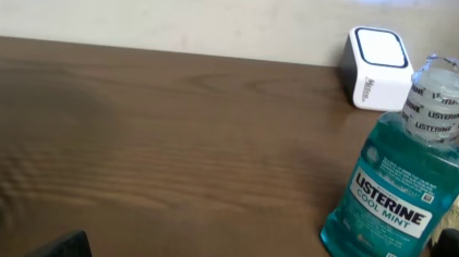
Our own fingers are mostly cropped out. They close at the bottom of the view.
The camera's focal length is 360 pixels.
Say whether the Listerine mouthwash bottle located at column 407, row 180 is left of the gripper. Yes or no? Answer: no
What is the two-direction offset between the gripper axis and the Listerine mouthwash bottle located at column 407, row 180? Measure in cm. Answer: 9.3 cm to the right; 5.6 cm down
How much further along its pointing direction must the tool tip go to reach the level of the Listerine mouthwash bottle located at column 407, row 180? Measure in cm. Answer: approximately 11.3 cm
